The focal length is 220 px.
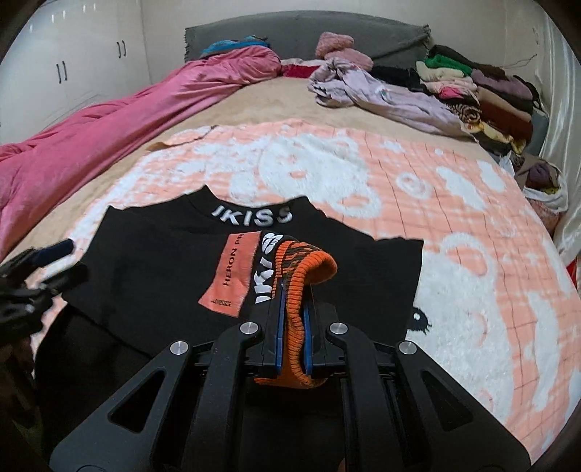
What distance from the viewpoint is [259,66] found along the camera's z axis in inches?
43.81

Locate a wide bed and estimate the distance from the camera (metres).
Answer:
[254, 105], 0.705 metres

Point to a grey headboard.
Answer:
(301, 32)

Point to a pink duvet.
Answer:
(108, 123)

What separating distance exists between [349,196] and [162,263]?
251 mm

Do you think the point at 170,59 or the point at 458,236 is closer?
the point at 458,236

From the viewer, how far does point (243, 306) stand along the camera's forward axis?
0.160 m

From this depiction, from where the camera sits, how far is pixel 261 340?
0.235ft

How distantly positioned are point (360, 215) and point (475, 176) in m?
0.357

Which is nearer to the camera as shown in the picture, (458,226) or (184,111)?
(458,226)

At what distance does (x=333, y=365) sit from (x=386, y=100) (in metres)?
0.843

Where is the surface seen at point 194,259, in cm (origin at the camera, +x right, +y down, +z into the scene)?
(-9.5, 2.9, 20.8)

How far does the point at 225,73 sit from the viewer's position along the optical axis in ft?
2.890

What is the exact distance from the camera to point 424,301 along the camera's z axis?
0.618 feet

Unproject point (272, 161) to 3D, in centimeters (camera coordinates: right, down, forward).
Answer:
(-3.1, -12.2, 37.7)

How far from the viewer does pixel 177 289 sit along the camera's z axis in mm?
187

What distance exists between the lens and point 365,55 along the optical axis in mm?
1125

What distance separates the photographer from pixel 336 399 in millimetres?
124

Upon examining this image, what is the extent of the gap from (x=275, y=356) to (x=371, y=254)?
0.163 metres
